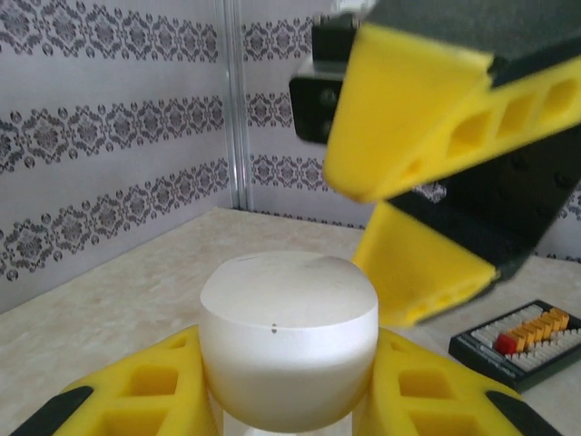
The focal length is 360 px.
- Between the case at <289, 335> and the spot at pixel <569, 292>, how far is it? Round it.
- About 21 inches.
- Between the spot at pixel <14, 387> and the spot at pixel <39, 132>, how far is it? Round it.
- About 12 inches.
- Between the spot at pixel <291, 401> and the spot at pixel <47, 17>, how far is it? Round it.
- About 22 inches.
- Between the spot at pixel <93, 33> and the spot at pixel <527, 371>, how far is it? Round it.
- About 26 inches.
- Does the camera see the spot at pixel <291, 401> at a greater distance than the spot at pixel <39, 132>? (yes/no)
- No.
